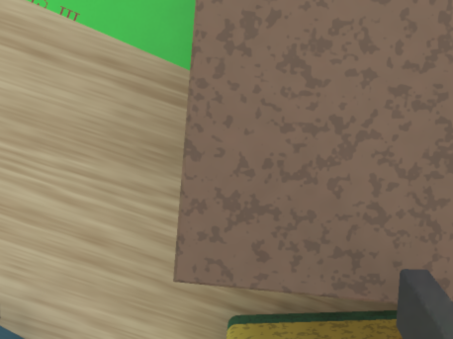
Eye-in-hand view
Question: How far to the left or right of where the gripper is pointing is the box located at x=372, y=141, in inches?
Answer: 1.5 in to the right

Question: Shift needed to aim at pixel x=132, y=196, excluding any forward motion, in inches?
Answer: 1.0 in to the left and 0.2 in up

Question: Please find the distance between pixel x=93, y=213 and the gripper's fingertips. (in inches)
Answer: 2.8 in

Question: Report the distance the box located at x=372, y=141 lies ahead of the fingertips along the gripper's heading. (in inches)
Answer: 0.3 in

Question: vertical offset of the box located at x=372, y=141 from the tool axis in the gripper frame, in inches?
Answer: 1.3 in up

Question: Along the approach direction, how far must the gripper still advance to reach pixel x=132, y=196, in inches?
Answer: 2.4 in

